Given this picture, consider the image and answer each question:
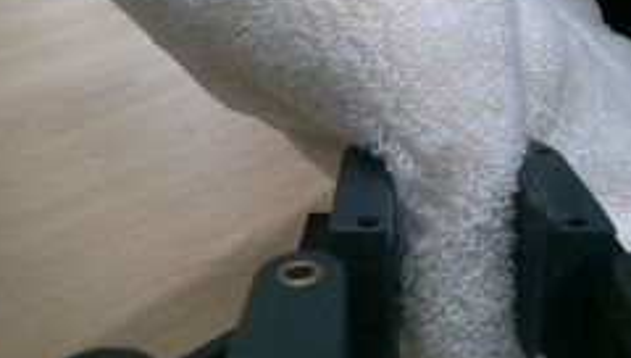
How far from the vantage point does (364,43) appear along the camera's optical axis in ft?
0.30

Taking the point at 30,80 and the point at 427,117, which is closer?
the point at 427,117

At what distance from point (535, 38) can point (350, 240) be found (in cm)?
8.6

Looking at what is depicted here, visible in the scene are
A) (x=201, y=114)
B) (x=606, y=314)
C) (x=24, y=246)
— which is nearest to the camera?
(x=606, y=314)

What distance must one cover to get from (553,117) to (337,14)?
0.07 metres

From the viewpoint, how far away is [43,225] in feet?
1.01

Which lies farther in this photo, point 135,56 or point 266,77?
point 135,56

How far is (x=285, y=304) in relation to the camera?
67 millimetres

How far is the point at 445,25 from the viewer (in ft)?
0.30

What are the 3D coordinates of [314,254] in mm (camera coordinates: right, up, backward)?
(0, -10, -76)

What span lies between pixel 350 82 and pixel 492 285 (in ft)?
0.13

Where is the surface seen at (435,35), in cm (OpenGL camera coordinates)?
(2.0, 2.4, -9.2)

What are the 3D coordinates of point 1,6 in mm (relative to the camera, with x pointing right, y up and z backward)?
(-230, 128, -447)

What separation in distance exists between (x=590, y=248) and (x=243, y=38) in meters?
0.06

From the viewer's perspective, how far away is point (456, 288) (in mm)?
89

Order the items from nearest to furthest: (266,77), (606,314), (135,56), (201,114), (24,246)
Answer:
(606,314) < (266,77) < (24,246) < (201,114) < (135,56)

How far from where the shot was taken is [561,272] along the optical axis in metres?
0.07

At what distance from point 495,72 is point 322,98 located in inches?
1.17

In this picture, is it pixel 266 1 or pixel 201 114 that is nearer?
pixel 266 1

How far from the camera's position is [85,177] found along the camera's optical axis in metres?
0.33

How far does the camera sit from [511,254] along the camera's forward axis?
0.09 m

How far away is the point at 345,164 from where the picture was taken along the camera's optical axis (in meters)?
0.10

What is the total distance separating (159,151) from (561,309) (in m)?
0.30
